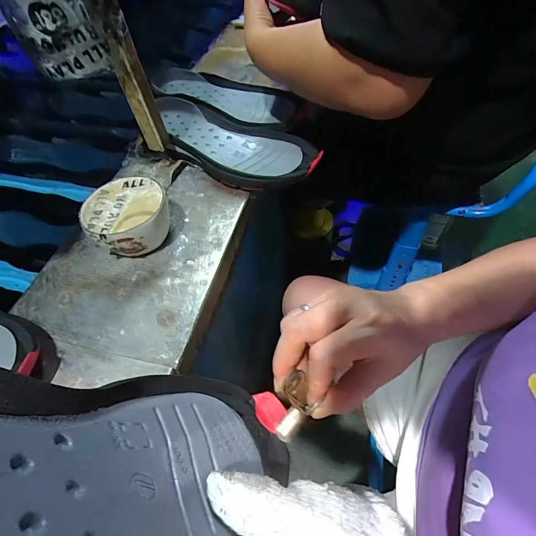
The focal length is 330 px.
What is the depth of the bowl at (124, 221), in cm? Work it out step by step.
Edges: (78, 216), (170, 216)
Real span ≈ 12.3 cm
Span in pixels = 170 - 78 = 92 px
Depth = focal length · real span / span in pixels = 330 · 12.3 / 92 = 44.1 cm
